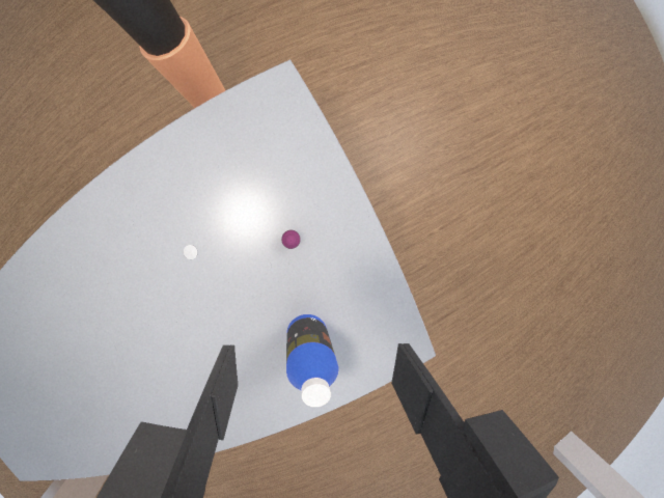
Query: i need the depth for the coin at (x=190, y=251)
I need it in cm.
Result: 41.0cm.
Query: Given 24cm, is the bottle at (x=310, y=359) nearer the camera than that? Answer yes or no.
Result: No.
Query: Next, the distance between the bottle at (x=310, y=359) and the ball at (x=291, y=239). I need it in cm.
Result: 16.3cm.
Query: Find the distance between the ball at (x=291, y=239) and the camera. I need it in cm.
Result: 40.5cm.
